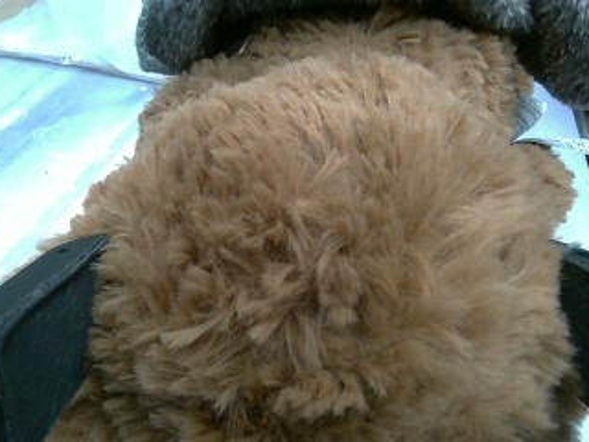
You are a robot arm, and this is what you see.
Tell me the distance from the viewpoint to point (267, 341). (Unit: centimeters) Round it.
6 centimeters
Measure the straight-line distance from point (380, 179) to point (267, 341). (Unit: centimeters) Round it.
3 centimeters
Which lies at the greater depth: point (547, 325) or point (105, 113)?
Point (105, 113)
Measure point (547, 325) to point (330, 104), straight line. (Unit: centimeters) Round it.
5 centimeters
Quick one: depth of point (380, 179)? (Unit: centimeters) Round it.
6 centimeters
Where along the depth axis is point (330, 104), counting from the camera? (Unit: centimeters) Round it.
7 centimeters
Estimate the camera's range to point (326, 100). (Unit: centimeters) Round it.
7 centimeters
